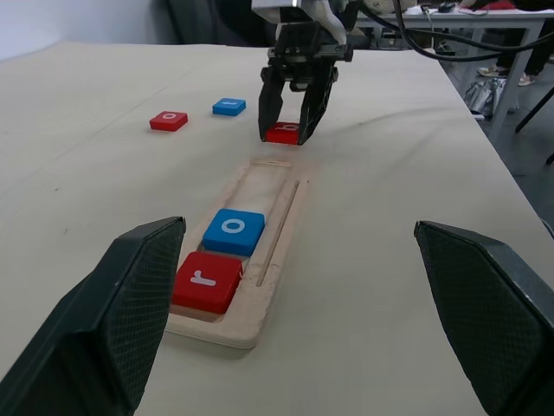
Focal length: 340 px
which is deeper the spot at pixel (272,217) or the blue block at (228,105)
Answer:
the blue block at (228,105)
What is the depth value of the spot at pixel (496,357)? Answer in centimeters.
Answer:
about 6.8 centimeters
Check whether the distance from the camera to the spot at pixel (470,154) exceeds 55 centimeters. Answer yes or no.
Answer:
no
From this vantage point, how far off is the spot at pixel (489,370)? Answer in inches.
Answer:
about 2.8 inches
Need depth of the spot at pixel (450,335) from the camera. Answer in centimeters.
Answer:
about 8.5 centimeters
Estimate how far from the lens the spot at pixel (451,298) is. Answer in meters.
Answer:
about 0.085 meters
